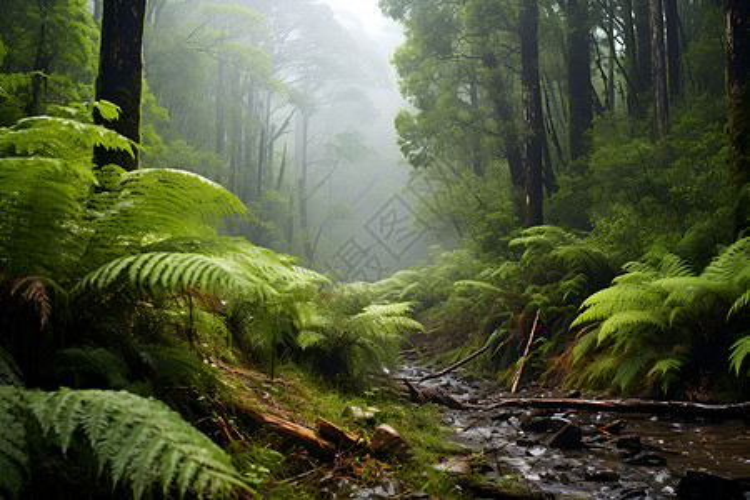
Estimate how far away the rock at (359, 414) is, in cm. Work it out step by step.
Edges: (343, 410), (379, 413)
Physical size: about 24.8 cm
Size in pixels = sqrt((379 - 343)^2 + (413 - 410)^2) = 36 px
Focal length: about 440 px
Depth = focal length * physical size / size in pixels = 440 * 24.8 / 36 = 303.1 cm
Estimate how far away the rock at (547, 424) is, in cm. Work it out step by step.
Edges: (521, 424), (567, 424)
Physical size: about 35.3 cm
Size in pixels = 567 - 521 = 46 px
Depth = focal length * physical size / size in pixels = 440 * 35.3 / 46 = 337.7 cm
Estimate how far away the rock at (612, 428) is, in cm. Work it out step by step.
Edges: (601, 432), (626, 422)
Physical size: about 19.4 cm
Size in pixels = sqrt((626 - 601)^2 + (432 - 422)^2) = 27 px
Depth = focal length * physical size / size in pixels = 440 * 19.4 / 27 = 316.1 cm
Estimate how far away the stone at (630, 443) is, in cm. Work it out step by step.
Edges: (614, 445), (643, 444)
Physical size: about 18.3 cm
Size in pixels = sqrt((643 - 614)^2 + (445 - 444)^2) = 29 px
Depth = focal length * physical size / size in pixels = 440 * 18.3 / 29 = 277.7 cm
